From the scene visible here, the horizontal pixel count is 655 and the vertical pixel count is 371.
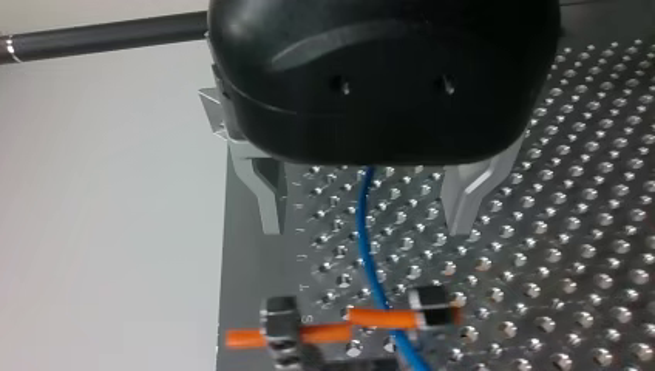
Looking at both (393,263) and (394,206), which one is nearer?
(393,263)

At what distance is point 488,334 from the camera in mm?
242

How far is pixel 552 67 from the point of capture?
0.380 metres

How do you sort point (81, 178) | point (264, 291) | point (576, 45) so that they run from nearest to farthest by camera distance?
1. point (264, 291)
2. point (81, 178)
3. point (576, 45)

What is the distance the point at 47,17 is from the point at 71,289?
1.319 feet

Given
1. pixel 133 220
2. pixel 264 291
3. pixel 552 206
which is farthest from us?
pixel 133 220

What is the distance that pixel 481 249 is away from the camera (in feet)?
0.904

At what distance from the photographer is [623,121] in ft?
1.095

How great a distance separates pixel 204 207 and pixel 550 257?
223 millimetres

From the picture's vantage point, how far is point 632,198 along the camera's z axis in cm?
29.0

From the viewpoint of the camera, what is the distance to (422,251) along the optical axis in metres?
0.278

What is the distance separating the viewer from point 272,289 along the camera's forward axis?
270 mm

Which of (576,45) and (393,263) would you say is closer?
(393,263)

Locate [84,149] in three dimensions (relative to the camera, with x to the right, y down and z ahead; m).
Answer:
(-0.203, -0.042, 0.386)

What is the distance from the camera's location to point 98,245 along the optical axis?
317mm

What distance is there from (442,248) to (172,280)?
0.546ft

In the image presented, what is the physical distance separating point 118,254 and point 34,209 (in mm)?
90

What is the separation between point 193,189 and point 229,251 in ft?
0.246

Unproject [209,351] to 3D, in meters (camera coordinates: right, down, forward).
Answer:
(-0.068, 0.083, 0.258)

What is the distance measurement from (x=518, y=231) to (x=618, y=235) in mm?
56

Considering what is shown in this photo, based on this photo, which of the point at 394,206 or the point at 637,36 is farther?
the point at 637,36

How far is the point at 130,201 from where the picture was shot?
0.340 meters

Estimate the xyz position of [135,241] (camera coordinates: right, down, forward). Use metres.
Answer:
(-0.132, 0.028, 0.315)
